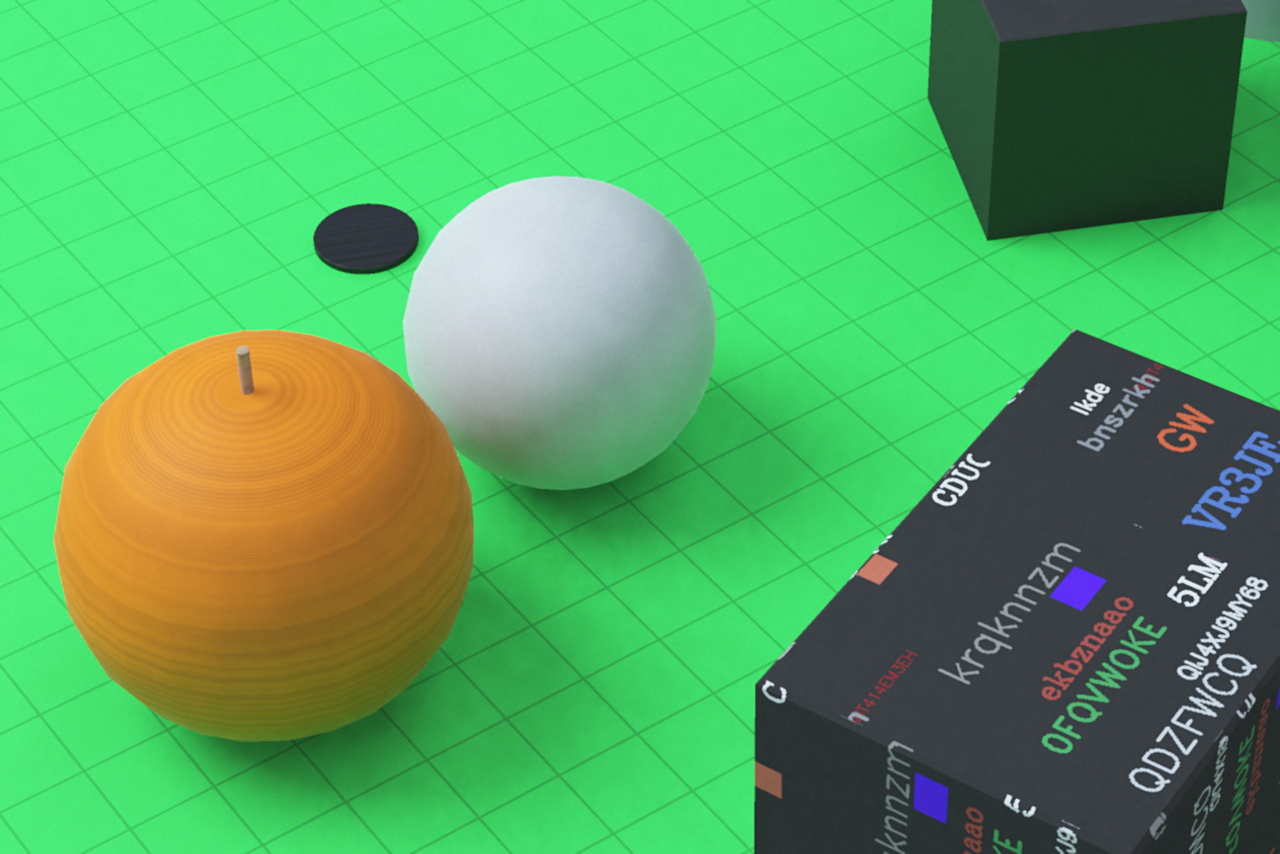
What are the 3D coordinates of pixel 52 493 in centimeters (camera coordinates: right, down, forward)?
(-12.8, 1.4, 73.6)

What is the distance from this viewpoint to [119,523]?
0.64 meters

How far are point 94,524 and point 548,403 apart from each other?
101mm

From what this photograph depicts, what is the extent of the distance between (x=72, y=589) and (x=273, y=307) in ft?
0.48

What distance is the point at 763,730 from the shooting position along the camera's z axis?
0.47 metres

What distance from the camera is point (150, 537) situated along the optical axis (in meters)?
0.63

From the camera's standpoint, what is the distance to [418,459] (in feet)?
2.13

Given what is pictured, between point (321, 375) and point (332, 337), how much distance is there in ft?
0.41

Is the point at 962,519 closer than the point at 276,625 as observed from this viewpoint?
Yes

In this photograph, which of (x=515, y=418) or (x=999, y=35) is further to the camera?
(x=999, y=35)

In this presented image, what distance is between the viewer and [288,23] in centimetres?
86.7

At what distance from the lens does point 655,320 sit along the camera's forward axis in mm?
695

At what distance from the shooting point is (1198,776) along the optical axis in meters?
0.45

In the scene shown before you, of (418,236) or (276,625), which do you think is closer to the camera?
(276,625)

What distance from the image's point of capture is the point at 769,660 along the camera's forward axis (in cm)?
69.4

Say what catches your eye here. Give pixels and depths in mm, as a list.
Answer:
- cube (1086, 107): 773 mm
- ball (560, 332): 688 mm

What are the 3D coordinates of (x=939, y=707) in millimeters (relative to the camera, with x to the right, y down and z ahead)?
(40, 38, 455)

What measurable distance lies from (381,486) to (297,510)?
0.02 m
